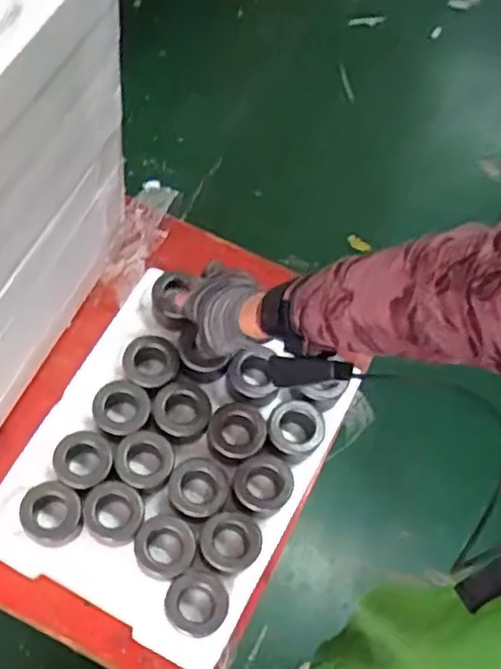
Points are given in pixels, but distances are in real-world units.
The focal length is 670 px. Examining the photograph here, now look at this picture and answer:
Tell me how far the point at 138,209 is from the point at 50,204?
7.80 inches

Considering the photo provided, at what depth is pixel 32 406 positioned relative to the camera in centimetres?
71.7

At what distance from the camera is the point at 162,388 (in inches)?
27.91

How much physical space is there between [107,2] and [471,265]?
35.4 centimetres

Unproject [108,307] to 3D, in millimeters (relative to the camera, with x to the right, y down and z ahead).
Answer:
(-171, -26, 800)

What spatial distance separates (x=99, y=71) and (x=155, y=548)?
43.9 centimetres

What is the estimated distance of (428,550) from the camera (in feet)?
4.261

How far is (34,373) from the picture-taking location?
73.2cm

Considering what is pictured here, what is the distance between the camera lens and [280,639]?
136.5 centimetres

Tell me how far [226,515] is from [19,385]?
26.7 cm

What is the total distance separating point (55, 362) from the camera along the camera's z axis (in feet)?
2.463

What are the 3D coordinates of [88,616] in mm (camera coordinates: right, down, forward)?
(-164, 287, 630)

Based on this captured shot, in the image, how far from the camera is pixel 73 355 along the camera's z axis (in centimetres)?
76.0

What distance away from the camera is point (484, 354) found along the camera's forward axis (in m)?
0.407

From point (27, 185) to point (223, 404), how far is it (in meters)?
0.305

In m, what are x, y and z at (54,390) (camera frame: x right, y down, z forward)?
(-0.219, 0.065, 0.729)

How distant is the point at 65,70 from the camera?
54.5 centimetres
